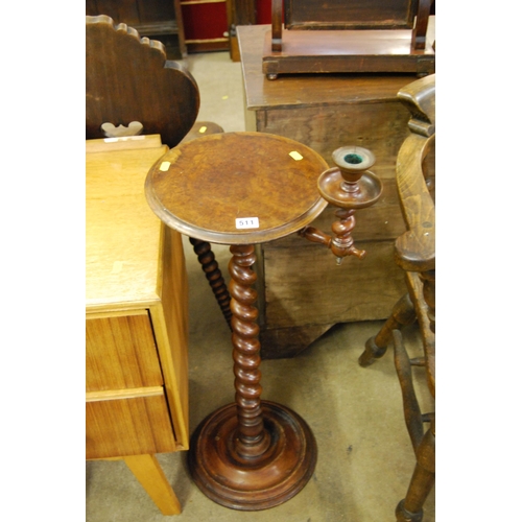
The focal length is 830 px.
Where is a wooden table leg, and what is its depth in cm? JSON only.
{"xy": [250, 425], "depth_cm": 178.5}
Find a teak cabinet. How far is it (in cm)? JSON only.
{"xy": [133, 317], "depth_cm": 142.2}
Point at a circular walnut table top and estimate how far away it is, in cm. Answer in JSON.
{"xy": [237, 187], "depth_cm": 147.6}
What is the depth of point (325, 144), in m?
1.761
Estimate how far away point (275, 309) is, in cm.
202.1
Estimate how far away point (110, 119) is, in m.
1.770
